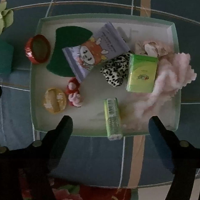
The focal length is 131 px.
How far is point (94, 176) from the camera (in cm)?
24.7
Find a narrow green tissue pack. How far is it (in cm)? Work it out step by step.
Position in the image: (113, 119)
Opposite edges: (110, 98), (115, 140)
Apparent size = √((115 - 110)² + (140 - 98)²) = 42 px
Real size ≈ 6.8 cm
Depth = focal length × real size / apparent size = 131 × 6.8 / 42 = 21.2 cm
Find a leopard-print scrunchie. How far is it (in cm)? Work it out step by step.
Position in the image: (116, 72)
Opposite edges: (113, 58), (123, 81)
Apparent size = √((123 - 113)² + (81 - 58)²) = 25 px
Real size ≈ 4.4 cm
Depth = focal length × real size / apparent size = 131 × 4.4 / 25 = 23.1 cm
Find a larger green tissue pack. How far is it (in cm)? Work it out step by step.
Position in the image: (142, 73)
Opposite edges: (139, 93), (144, 55)
Apparent size = √((144 - 139)² + (93 - 55)²) = 38 px
Real size ≈ 6.5 cm
Depth = focal length × real size / apparent size = 131 × 6.5 / 38 = 22.4 cm
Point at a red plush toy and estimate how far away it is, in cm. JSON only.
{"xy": [74, 91], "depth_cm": 22.5}
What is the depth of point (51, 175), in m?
0.239
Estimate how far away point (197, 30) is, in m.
0.274
